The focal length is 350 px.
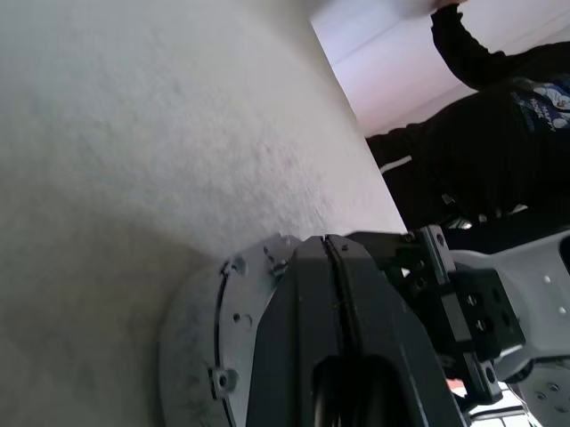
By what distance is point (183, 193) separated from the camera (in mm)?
159

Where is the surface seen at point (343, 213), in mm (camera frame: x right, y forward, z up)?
(55, 333, 1)

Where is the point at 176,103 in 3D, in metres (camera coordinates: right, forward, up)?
(-0.058, 0.185, 0.059)

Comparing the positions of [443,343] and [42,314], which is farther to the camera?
[443,343]

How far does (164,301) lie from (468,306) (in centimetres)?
11.9

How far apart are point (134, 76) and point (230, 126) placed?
0.07m

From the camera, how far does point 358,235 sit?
163 millimetres

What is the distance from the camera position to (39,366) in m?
0.09

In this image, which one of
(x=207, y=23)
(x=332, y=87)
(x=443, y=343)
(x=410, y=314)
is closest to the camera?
(x=410, y=314)

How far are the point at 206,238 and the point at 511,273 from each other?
0.446 ft

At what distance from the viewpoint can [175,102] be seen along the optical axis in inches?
7.23

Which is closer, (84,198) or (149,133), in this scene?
(84,198)

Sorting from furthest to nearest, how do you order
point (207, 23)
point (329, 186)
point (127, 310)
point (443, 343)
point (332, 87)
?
point (332, 87) → point (329, 186) → point (207, 23) → point (443, 343) → point (127, 310)

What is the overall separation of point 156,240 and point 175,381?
0.181 feet

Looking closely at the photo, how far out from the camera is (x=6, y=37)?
118 millimetres

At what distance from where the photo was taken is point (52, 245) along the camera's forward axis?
0.10 m

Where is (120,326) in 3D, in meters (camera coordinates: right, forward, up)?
(-0.051, 0.108, -0.035)

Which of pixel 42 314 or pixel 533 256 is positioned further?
pixel 533 256

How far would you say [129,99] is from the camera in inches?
6.13

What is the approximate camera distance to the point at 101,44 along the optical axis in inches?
6.13

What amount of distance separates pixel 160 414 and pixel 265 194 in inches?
5.55

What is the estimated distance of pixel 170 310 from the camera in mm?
118

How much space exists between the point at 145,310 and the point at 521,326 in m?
0.15
